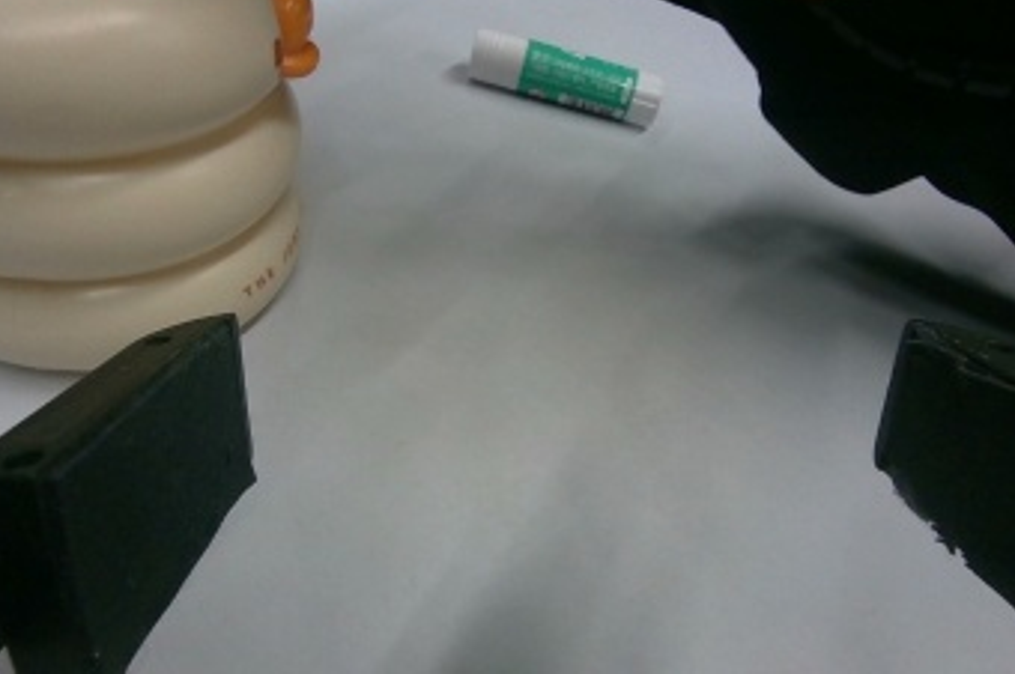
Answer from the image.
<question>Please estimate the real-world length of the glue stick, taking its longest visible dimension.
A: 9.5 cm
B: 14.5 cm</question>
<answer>A</answer>
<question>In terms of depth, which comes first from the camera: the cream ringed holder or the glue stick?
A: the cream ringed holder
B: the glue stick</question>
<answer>A</answer>
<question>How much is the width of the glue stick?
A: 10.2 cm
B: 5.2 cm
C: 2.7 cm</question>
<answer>C</answer>
